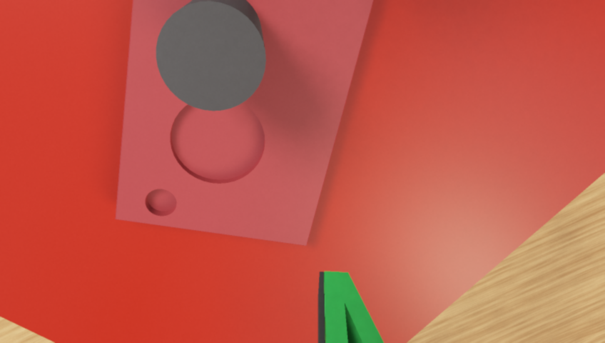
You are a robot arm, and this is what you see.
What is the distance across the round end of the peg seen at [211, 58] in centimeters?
3.8

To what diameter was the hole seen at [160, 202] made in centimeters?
1.7

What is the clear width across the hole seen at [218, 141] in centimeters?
4.9

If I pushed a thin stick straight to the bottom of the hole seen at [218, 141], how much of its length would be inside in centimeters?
0.5

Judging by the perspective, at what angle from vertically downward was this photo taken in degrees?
25

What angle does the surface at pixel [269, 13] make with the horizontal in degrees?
0

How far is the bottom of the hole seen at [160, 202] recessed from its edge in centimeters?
0.6

